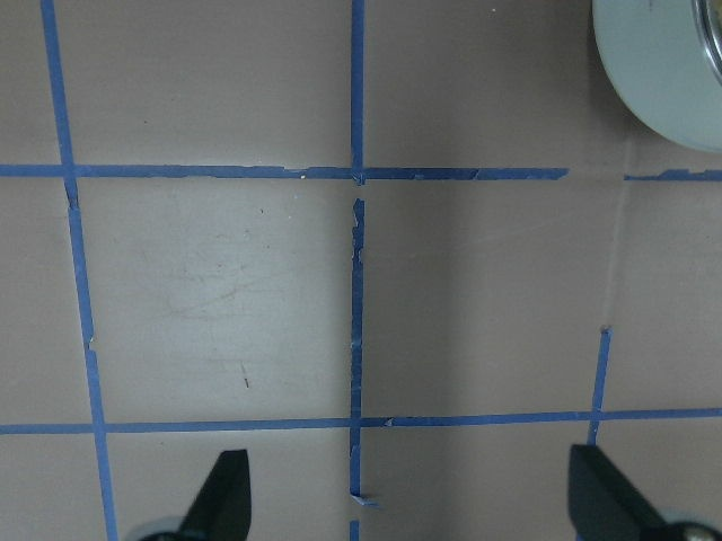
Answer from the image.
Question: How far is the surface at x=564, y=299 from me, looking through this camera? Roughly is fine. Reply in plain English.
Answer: About 489 millimeters from the camera.

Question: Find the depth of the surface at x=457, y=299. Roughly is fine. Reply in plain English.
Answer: 482 millimeters, roughly.

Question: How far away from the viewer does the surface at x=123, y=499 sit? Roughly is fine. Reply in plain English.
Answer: Close to 511 millimeters.

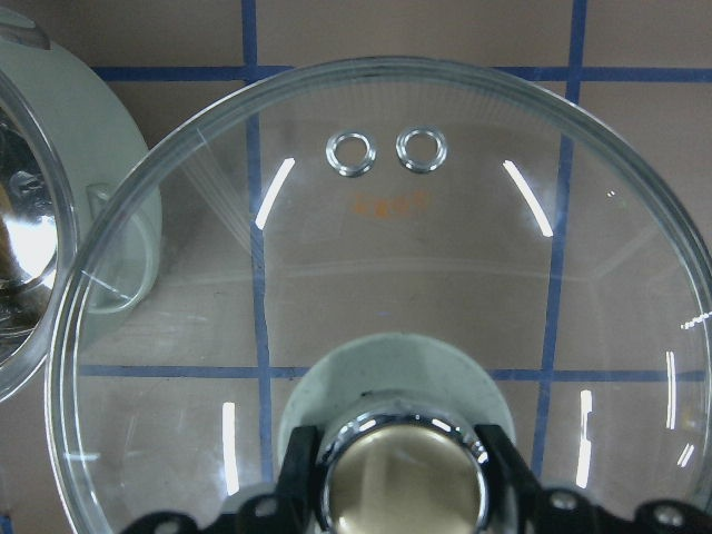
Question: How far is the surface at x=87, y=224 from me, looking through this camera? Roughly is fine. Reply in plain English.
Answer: About 276 millimeters from the camera.

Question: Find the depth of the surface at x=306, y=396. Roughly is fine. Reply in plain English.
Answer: 150 millimeters, roughly.

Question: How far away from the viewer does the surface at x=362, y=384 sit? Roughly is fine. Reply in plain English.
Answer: Close to 148 millimeters.

